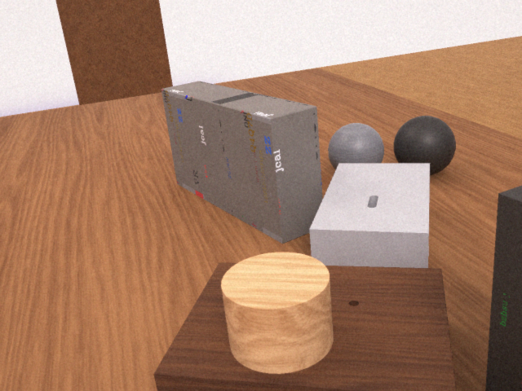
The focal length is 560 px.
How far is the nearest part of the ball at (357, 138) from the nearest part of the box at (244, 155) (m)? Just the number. 0.07
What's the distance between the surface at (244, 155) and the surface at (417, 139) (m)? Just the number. 0.17
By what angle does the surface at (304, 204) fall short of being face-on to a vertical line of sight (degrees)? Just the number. 90
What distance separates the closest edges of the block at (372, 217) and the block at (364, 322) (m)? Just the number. 0.03
